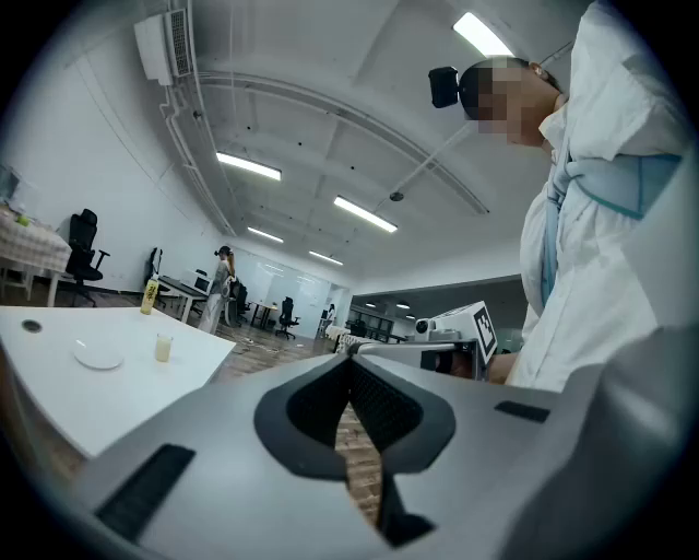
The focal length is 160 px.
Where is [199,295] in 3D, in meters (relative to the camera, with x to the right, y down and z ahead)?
(-1.954, 0.199, 1.699)

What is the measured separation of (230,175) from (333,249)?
12.283ft

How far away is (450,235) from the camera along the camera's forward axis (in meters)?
2.932

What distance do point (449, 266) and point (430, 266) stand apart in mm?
465

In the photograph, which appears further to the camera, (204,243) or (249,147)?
(204,243)

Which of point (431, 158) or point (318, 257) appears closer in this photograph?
point (431, 158)

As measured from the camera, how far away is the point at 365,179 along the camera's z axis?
106.91 inches

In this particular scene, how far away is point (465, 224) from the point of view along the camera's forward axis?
262.8 cm

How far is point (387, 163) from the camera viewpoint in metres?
2.268

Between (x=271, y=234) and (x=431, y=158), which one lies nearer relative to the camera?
(x=431, y=158)

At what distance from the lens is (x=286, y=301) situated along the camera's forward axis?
453.4 cm

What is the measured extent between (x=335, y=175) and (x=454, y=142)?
2071mm

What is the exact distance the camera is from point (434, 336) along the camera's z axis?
17.1 cm

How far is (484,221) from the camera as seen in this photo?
2.278 metres

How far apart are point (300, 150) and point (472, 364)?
339.1cm

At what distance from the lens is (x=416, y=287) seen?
3514 mm

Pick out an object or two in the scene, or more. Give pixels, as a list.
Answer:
- cup [162,349]

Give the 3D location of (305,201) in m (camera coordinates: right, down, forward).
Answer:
(-1.107, -1.958, 3.794)
